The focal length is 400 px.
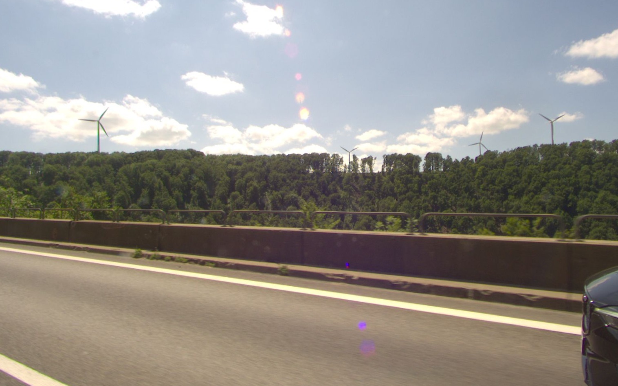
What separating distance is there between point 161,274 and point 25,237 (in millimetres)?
10725

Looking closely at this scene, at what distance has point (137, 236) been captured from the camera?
1215 cm

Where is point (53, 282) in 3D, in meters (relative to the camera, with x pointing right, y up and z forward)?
(-4.80, -1.63, 7.76)

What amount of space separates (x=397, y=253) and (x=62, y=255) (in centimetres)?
942

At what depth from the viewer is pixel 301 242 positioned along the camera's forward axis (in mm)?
8710

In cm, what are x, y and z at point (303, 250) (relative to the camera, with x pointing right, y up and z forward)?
(-11, -119, 867)

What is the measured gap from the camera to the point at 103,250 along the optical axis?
12012 millimetres

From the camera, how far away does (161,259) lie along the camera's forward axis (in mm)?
10347

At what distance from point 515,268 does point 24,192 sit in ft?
136

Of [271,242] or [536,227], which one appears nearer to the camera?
[271,242]

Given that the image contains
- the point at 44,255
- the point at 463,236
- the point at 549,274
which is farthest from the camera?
the point at 44,255

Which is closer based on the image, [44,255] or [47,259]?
[47,259]

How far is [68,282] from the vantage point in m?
7.73

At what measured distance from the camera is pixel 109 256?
36.4 feet

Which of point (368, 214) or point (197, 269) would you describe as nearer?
point (368, 214)

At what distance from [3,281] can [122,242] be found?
462 centimetres

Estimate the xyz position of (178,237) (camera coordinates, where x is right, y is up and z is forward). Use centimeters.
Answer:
(-355, -117, 1111)

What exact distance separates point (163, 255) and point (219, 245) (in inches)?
60.5

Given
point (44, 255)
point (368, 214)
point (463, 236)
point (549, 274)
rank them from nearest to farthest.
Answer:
point (549, 274) < point (463, 236) < point (368, 214) < point (44, 255)

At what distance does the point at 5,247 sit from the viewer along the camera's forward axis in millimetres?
13618

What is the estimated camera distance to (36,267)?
30.9ft

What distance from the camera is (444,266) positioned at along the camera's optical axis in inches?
273

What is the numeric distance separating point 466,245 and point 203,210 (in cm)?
691
